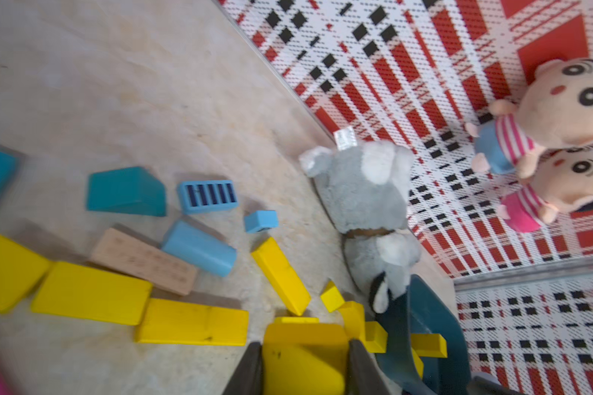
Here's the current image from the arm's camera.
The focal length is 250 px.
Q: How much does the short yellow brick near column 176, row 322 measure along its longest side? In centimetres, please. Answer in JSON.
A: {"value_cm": 8.9}
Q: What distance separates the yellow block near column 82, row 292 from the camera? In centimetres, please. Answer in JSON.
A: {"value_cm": 16.7}
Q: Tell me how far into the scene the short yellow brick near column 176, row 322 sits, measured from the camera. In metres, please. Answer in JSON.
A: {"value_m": 0.201}
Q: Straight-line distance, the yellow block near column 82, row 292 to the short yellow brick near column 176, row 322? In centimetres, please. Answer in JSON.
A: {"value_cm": 6.6}
